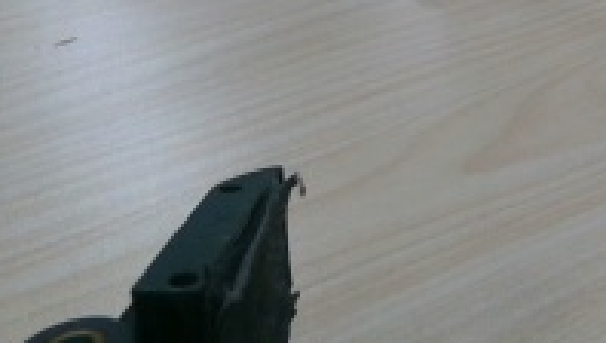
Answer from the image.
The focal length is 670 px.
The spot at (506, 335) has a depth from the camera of 5.7 inches.
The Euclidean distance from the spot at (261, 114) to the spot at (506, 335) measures 4.5 inches.
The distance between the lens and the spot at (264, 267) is 3.5 inches.
